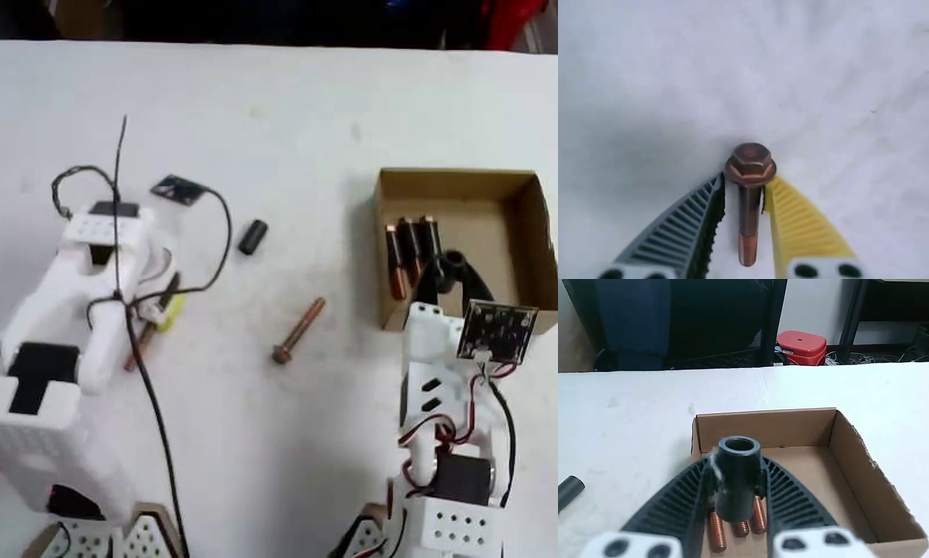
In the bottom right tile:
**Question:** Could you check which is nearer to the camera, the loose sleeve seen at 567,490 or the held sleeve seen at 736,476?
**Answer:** held sleeve

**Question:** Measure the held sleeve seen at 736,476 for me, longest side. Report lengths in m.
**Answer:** 0.042

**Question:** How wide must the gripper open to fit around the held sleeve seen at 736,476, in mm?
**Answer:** 20

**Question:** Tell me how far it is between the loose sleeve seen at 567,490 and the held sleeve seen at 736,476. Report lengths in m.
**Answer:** 0.192

